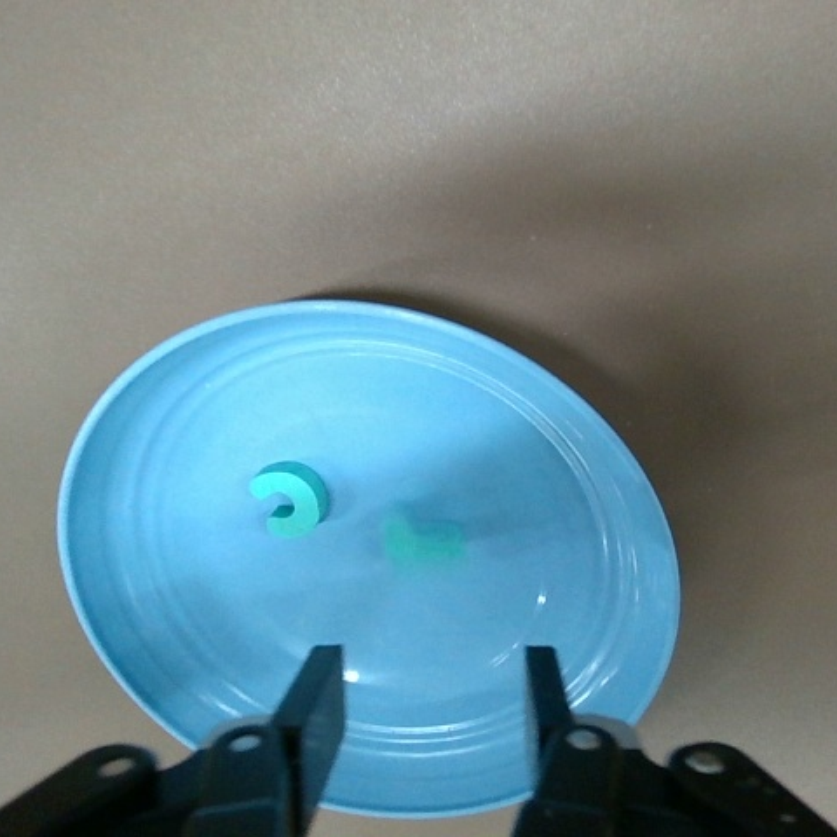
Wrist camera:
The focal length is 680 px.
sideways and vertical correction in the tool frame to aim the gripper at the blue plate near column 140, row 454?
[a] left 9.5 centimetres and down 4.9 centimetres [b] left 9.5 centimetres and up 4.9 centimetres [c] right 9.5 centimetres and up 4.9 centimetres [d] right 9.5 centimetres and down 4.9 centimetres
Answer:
b
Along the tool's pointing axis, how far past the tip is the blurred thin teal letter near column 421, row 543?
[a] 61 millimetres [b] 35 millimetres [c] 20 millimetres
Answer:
a
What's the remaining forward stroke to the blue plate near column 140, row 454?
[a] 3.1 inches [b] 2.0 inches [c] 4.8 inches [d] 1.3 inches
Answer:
b
